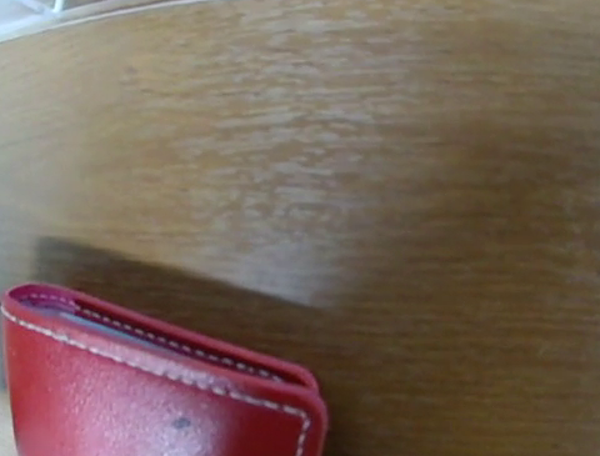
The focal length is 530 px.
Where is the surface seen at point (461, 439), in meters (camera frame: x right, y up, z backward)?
(0.029, -0.037, -0.085)

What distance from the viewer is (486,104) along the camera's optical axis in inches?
3.04

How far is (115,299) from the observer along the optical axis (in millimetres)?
109

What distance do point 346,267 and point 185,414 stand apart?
0.038 meters

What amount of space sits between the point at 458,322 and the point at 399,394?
17 millimetres

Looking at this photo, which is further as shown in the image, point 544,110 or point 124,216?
point 124,216

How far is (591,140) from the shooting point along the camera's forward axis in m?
0.072

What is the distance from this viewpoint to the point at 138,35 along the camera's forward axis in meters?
0.099

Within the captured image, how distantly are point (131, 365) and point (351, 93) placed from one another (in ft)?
0.200

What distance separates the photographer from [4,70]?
116 millimetres

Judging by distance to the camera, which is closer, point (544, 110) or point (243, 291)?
point (544, 110)

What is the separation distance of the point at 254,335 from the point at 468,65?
6.1 cm

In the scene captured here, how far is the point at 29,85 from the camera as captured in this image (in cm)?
11.3

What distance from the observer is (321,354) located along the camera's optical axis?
0.093m

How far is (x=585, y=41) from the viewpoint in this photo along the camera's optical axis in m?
0.070

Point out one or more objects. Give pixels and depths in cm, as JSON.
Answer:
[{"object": "card holder", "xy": [163, 451], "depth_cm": 8.9}]

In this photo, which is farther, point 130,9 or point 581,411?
point 130,9

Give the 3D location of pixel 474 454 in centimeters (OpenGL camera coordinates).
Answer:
(3.1, -4.0, -8.4)
